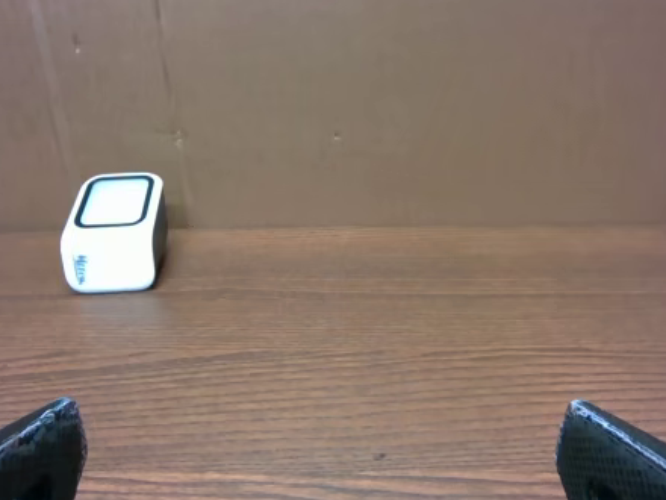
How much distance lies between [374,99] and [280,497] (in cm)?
44.2

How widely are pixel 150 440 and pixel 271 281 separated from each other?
221mm

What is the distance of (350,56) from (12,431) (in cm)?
54.6

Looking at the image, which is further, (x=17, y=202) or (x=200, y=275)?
(x=17, y=202)

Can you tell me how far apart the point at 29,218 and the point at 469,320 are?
57.2 cm

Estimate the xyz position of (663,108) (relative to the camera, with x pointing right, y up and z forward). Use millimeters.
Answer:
(391, 167, 586)

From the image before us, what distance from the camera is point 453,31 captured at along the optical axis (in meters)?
0.55

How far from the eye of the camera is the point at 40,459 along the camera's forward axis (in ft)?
0.26

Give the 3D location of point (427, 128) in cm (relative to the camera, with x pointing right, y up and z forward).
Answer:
(11.3, 14.6, 59.3)

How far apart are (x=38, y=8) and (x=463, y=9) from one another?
471mm

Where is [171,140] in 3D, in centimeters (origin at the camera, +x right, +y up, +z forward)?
(-19.8, 13.5, 59.6)

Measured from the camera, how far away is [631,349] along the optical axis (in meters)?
0.41

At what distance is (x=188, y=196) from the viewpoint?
0.63 m

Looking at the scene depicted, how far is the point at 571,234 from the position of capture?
62.0cm

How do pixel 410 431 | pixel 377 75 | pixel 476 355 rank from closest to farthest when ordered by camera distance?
1. pixel 410 431
2. pixel 476 355
3. pixel 377 75

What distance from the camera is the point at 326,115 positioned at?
58.5cm

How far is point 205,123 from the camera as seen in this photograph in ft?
1.93

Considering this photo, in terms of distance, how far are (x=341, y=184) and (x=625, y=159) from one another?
0.35 m

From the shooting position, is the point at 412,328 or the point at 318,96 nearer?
the point at 412,328

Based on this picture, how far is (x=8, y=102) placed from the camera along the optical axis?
0.57m

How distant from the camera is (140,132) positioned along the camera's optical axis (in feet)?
1.94

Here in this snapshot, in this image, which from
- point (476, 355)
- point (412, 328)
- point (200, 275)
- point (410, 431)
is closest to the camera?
point (410, 431)
